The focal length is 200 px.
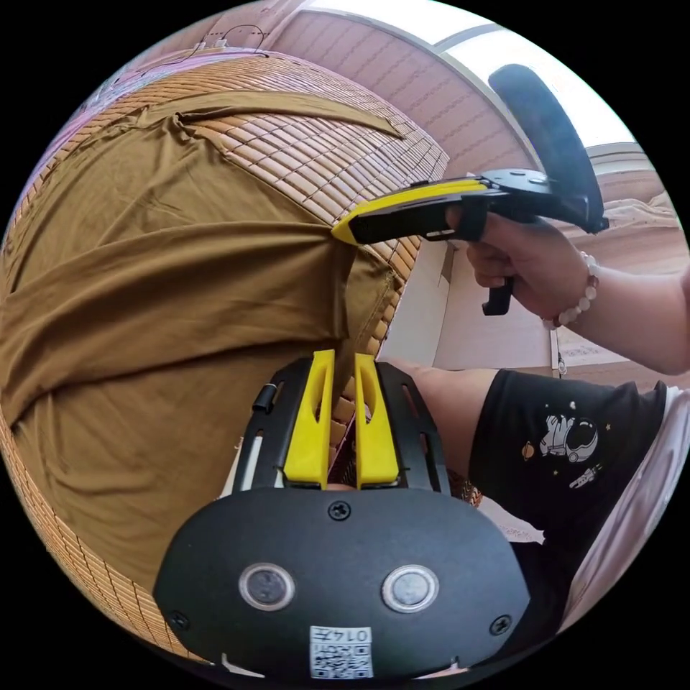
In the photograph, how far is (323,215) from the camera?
0.189 meters

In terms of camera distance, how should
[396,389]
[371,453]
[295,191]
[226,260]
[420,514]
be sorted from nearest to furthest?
[420,514], [371,453], [396,389], [226,260], [295,191]

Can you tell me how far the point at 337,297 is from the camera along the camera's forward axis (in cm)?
18.5

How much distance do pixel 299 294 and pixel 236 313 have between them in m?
0.055

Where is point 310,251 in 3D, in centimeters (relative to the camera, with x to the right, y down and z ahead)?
(-3.4, -9.2, 17.1)

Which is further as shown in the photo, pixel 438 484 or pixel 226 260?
pixel 226 260

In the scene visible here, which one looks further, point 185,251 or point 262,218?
point 262,218

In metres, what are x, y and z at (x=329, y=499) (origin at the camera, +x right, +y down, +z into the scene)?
(-0.005, 0.041, 0.048)

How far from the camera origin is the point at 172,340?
0.353 ft

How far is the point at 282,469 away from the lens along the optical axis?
0.061 metres

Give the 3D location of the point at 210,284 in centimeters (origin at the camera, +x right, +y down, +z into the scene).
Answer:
(-10.2, -5.1, 12.6)

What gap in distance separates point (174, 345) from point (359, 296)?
16.8 cm

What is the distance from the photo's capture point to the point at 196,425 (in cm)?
11.5

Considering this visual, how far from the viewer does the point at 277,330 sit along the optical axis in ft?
0.501

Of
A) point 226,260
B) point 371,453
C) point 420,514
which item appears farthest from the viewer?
point 226,260

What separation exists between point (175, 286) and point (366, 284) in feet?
0.576

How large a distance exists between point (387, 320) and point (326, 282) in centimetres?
8.1

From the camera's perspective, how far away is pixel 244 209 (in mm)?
147

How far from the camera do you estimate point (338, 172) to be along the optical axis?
20.4cm

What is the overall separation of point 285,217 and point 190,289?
113 millimetres

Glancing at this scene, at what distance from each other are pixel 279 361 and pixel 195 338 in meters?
0.066

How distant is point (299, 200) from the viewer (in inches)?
6.91

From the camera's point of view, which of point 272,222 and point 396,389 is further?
point 272,222
